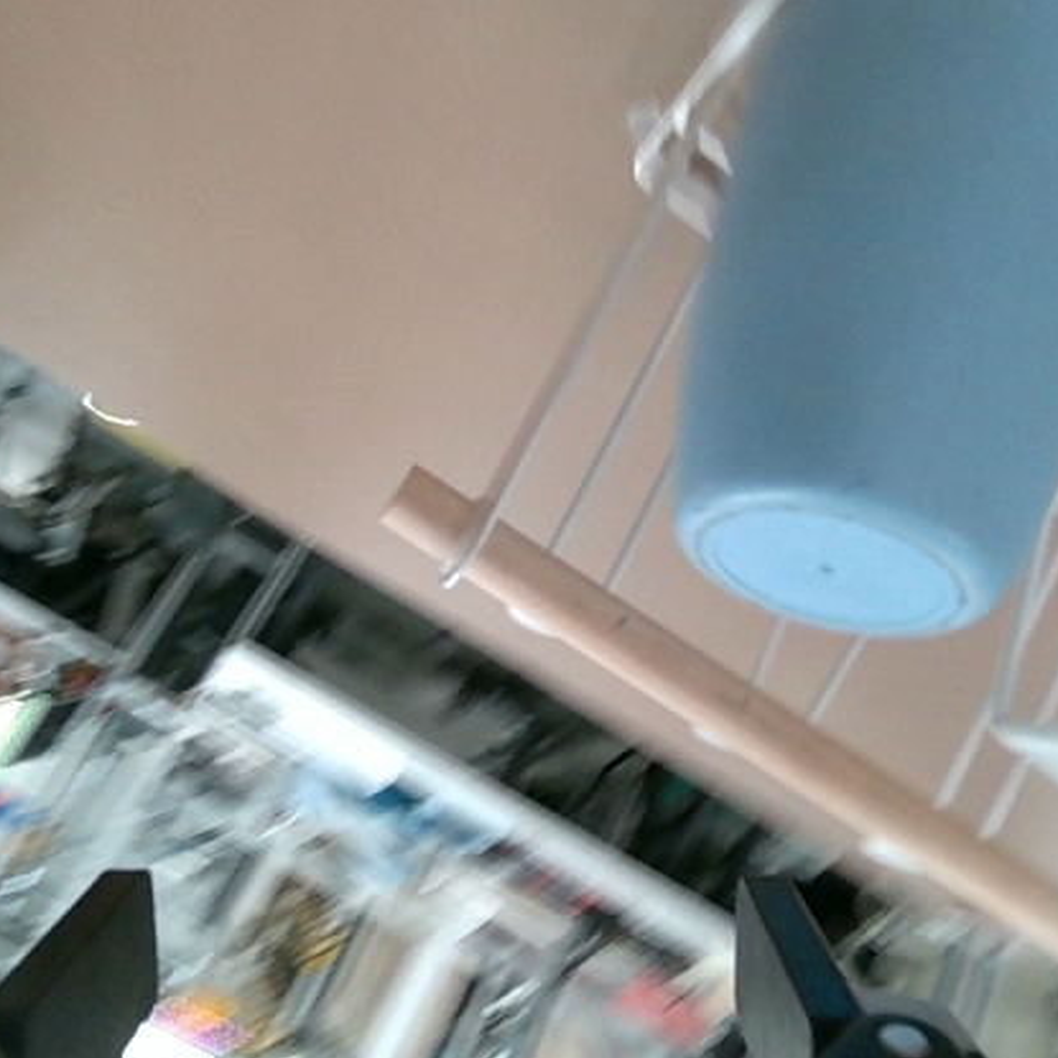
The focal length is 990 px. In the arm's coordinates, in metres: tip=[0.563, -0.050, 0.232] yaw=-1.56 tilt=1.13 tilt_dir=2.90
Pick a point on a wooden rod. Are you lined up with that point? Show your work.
Wooden rod: pixel (786, 750)
Spot straight below the gripper: (890, 40)
Error right in the image ~ 0.045 m (measured in the arm's xy plane; from this camera angle, the point appears left of the landing spot)
Error up in the image ~ -0.028 m
Image right, in the arm's axes = (cos(yaw), sin(yaw)) = (cos(-1.56), sin(-1.56)) = (0.011, -1.000)
Image up, in the arm's axes = (-sin(yaw), cos(yaw)) = (1.000, 0.011)
Move = error right * image right + error up * image up = 0.045 * (0.011, -1.000) + (-0.028) * (1.000, 0.011) = (-0.028, -0.045) m
Target = tip + move = (0.563, -0.050) + (-0.028, -0.045) = (0.535, -0.095) m
Distance to move = sqrt((-0.028)**2 + (-0.045)**2) = 0.053 m
Lined up (within 0.02 m)? 0.053 >= 0.02, so no
